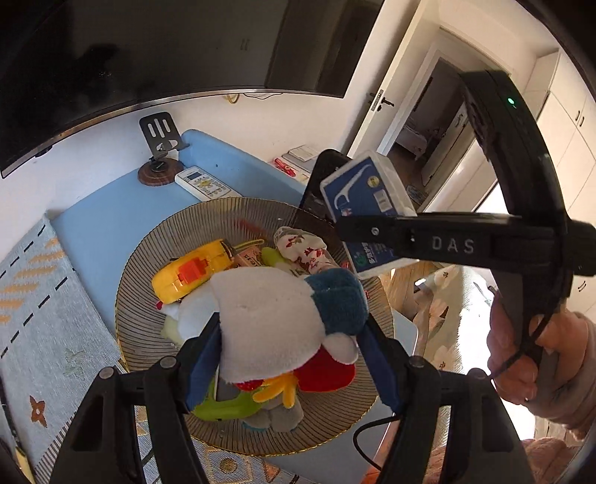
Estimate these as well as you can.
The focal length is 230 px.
How far is the round ribbed basket near (142, 298) from where the picture was taken? Tell me briefly.
173 millimetres or so.
Calculate the distance from the red-patterned cloth near (302, 248) to the spot at pixel (345, 369). Tell me briefly.
Looks like 135 millimetres.
